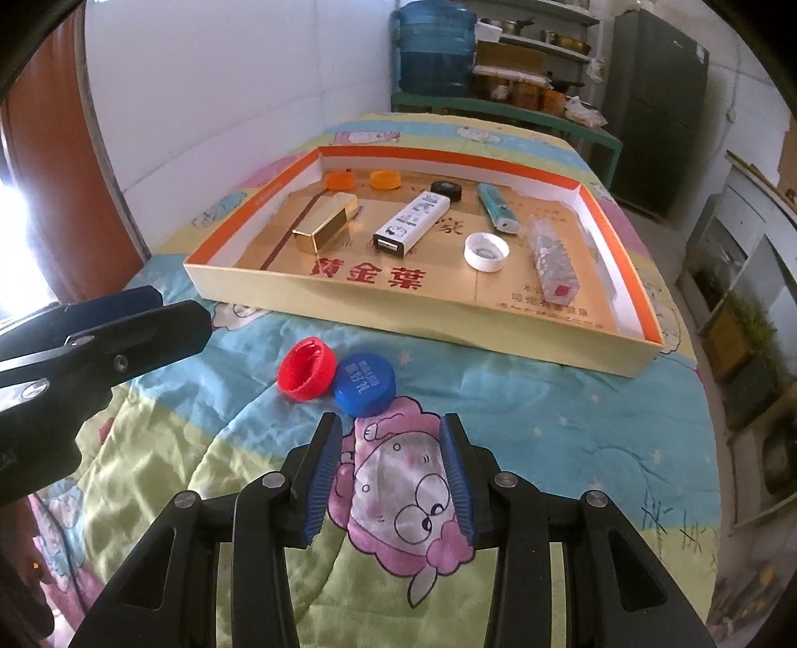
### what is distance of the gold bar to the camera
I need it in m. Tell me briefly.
Around 0.207 metres.

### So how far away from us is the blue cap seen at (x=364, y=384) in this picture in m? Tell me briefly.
Somewhere near 0.136 metres.

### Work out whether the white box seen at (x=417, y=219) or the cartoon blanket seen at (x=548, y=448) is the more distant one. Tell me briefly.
Farther: the white box

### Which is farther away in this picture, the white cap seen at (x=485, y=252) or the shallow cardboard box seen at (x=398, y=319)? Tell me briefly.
I'd go with the white cap.

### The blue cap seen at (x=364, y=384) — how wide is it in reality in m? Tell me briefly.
I'd put it at 0.029 metres.

